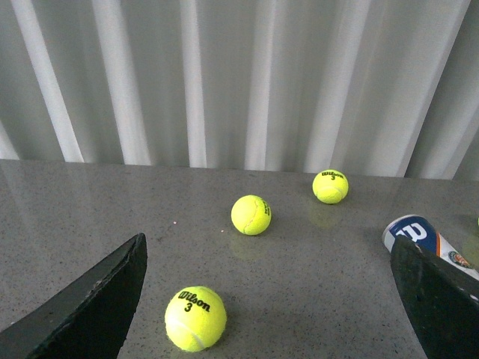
- The can is how far from the camera? (Unit: cm) A rough figure will do.
- 42 centimetres
- Along the approach direction, how far is the ball at x=195, y=315 past the fingertips? (Unit: cm) A rough figure will do.
- 12 centimetres
- The ball at x=195, y=315 is to the right of the end effector, true? Write 1 for yes and 0 for no.
- 0
- In the gripper's frame of reference, is the ball at x=195, y=315 up or down from the jaws' axis, and how much? (Unit: cm) A rough figure will do.
- 21 centimetres down
- Identify whether the can is left or right of the gripper in the image.
- Right
